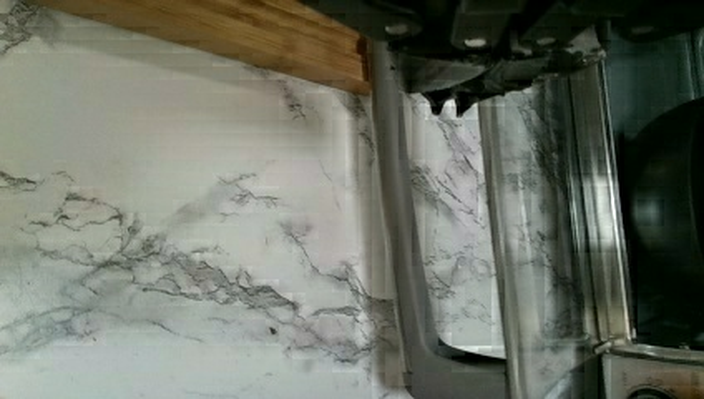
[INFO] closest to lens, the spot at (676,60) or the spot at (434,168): the spot at (434,168)
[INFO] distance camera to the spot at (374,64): 277 millimetres
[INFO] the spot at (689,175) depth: 331 millimetres
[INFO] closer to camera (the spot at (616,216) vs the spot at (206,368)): the spot at (206,368)
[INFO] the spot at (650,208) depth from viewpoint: 356 millimetres
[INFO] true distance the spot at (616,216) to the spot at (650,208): 22 millimetres
